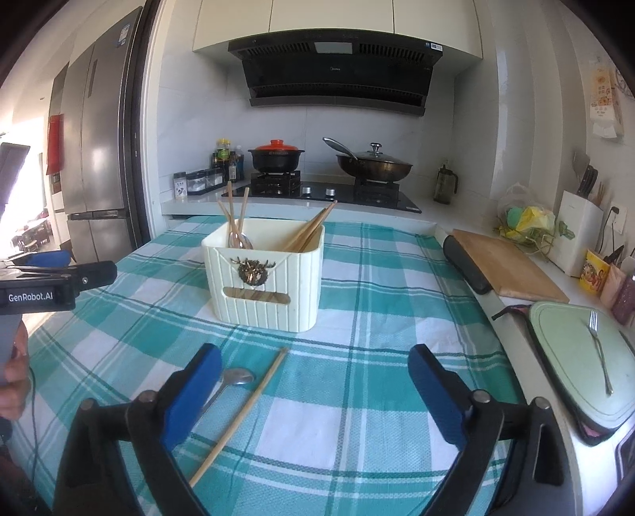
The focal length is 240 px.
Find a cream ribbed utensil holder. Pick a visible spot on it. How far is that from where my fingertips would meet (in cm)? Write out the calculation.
Where the fingertips would meet: pixel (315, 341), depth ≈ 12.9 cm
Cream ribbed utensil holder: pixel (264, 278), depth ≈ 30.0 cm
Forward = object depth − fingertip depth = 30.0 − 12.9 = 17.1 cm
Right of the fingertips ≈ -6.2 cm
Down from the fingertips ≈ -3.2 cm
Distance = √(forward² + right² + down²) = √(17.1² + (-6.2)² + (-3.2)²) = 18.5 cm
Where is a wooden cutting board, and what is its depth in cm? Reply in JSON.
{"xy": [506, 266], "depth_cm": 39.6}
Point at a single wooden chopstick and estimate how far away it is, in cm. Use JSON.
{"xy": [242, 413], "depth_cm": 22.0}
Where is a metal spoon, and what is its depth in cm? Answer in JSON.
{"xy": [234, 379], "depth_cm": 24.6}
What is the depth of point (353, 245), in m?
0.633
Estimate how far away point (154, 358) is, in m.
0.270
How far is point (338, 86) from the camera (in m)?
0.893
